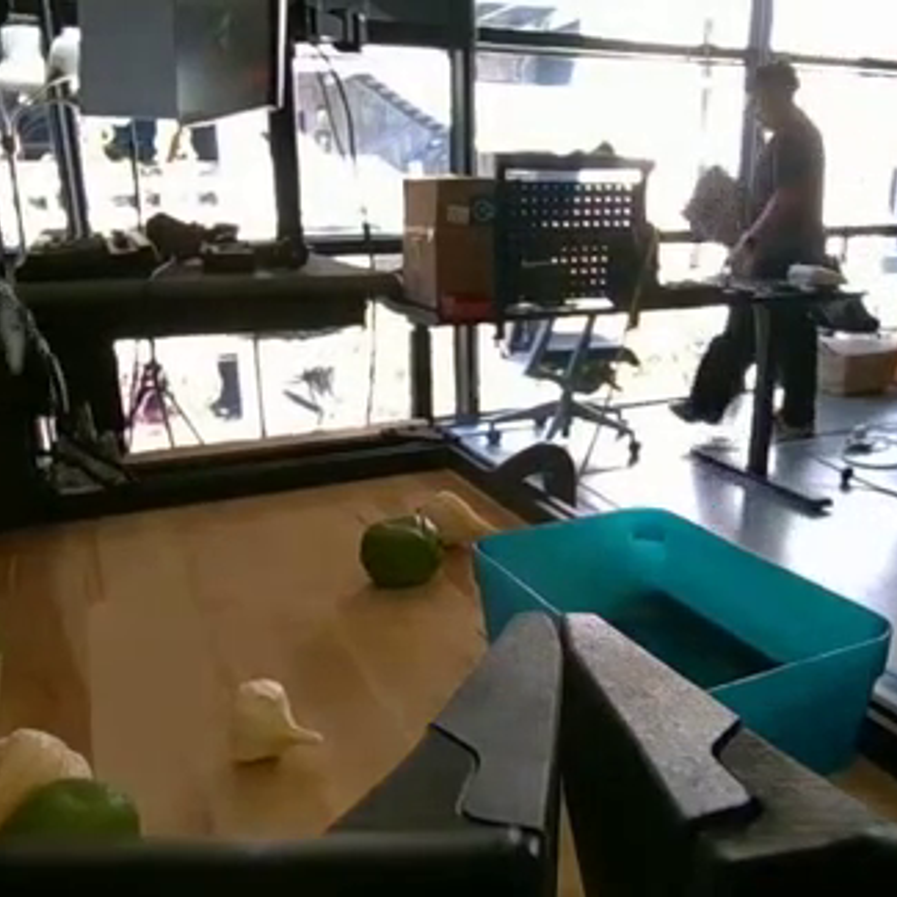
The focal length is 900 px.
Input: In a top-bottom mirrored copy of this photo, which side shows the blue bin @ (765, 638), left or right?
Output: Right.
Input: Ignoring the half of the frame that the garlic bulb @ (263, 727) is missing from, which half remains to look at, left or right?
Output: Left.
Input: A card covers exactly one half of the image, right or left. Which half must it be if the garlic bulb is showing?
Output: Right.
